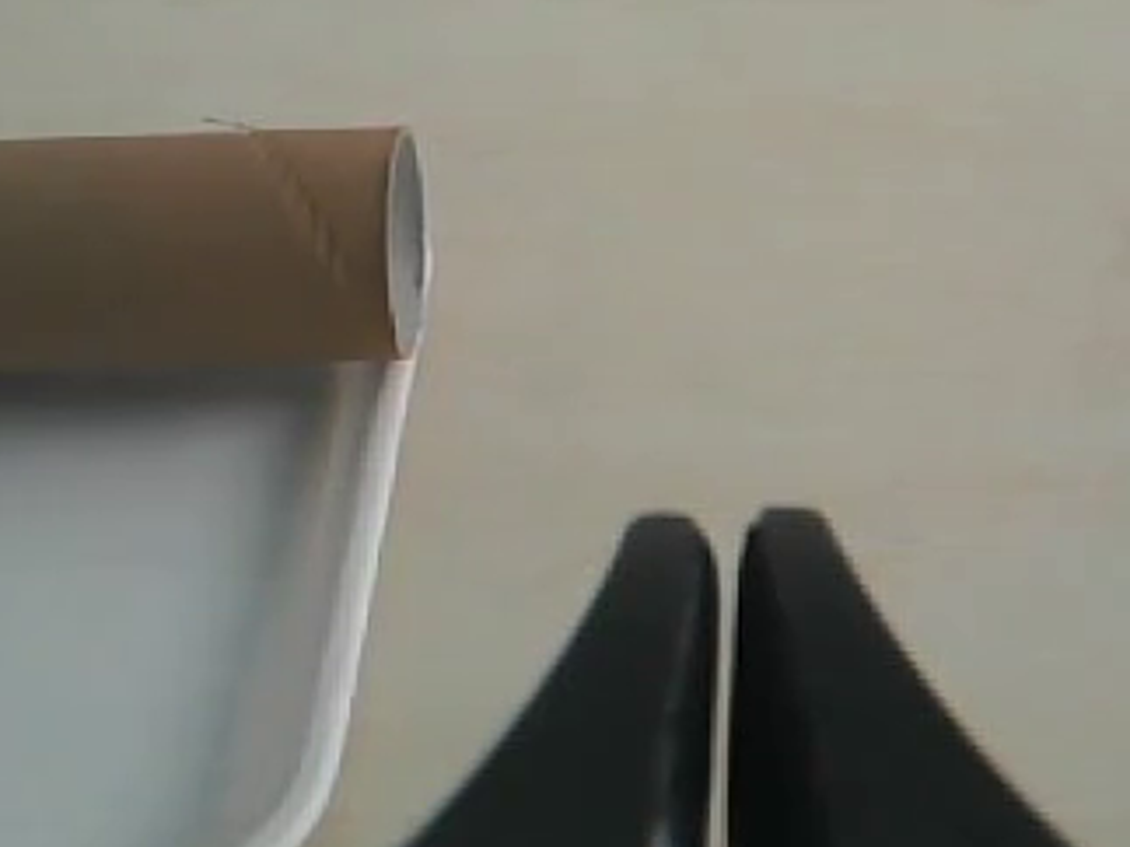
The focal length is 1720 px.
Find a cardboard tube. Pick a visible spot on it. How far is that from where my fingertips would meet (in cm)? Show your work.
Where the fingertips would meet: pixel (735, 636), depth ≈ 12.0 cm
Cardboard tube: pixel (246, 246), depth ≈ 34.6 cm
Ahead = object depth − fingertip depth = 34.6 − 12.0 = 22.6 cm
Right of the fingertips ≈ -9.9 cm
Down from the fingertips ≈ -1.8 cm
Distance = √(ahead² + right² + down²) = √(22.6² + (-9.9)² + (-1.8)²) = 24.7 cm
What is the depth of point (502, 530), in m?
0.35
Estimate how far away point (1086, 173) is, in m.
0.46
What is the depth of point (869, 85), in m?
0.49
